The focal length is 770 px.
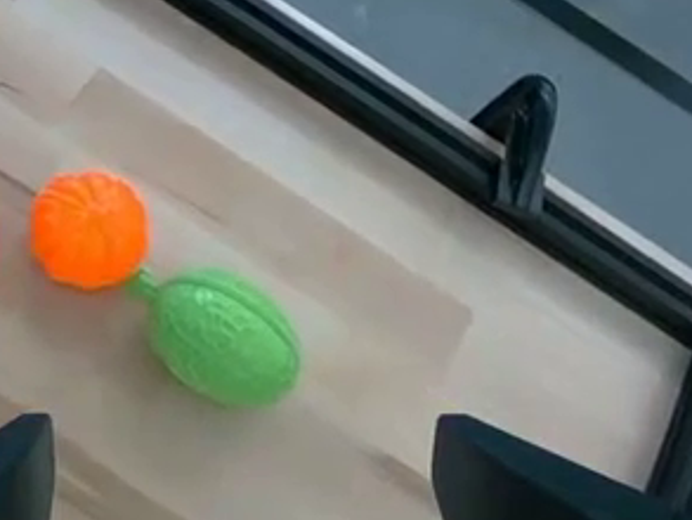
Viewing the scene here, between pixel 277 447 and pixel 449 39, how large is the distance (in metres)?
1.53

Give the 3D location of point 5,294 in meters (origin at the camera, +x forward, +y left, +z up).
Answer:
(0.319, 0.149, -0.014)

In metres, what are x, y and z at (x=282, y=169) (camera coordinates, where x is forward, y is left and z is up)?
(0.393, 0.033, 0.046)

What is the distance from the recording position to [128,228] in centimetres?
31.8

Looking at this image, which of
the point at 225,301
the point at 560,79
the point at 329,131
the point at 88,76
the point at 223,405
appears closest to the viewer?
the point at 225,301

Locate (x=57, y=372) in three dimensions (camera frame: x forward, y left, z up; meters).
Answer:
(0.317, 0.125, -0.048)

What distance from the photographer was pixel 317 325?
372 mm

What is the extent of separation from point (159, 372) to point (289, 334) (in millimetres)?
63

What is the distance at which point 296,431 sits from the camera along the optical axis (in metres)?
0.35

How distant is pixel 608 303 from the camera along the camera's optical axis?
44.0cm

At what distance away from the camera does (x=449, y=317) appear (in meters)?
0.40

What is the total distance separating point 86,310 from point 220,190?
9.0cm

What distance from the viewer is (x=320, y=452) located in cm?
35.1

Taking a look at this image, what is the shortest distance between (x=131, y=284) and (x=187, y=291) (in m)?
0.03

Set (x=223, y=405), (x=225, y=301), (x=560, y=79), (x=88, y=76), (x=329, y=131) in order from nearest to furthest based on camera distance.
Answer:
(x=225, y=301)
(x=223, y=405)
(x=88, y=76)
(x=329, y=131)
(x=560, y=79)

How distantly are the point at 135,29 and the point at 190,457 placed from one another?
0.710 ft

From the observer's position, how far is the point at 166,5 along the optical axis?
0.40 meters

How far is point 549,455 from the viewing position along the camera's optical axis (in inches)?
3.77

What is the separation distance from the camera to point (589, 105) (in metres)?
1.84

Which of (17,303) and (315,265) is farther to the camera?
(315,265)

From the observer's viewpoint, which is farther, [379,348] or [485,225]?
[485,225]

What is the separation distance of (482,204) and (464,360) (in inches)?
3.33

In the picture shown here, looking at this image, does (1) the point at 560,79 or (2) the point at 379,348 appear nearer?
(2) the point at 379,348
